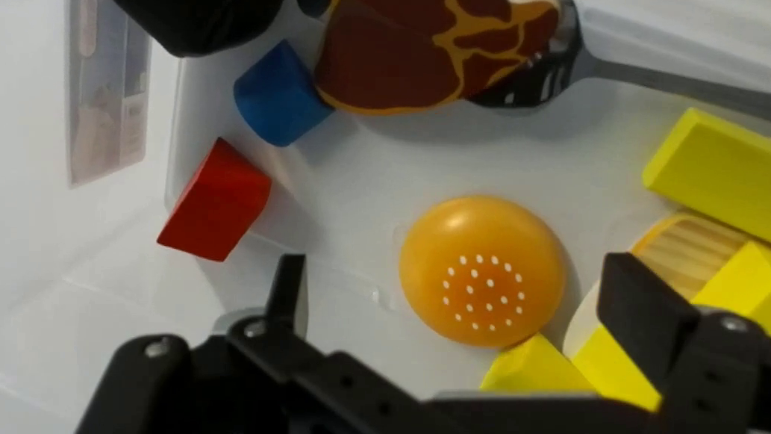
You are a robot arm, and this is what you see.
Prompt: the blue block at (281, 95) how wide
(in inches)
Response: 1.3 inches

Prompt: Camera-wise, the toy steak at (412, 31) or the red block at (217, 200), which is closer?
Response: the toy steak

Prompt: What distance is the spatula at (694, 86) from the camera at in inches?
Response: 7.7 inches

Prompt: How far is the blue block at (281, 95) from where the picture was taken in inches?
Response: 8.6 inches

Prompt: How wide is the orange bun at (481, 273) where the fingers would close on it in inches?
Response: 2.8 inches

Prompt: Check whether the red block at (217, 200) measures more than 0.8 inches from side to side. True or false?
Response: true

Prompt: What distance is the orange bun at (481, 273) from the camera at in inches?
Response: 8.9 inches

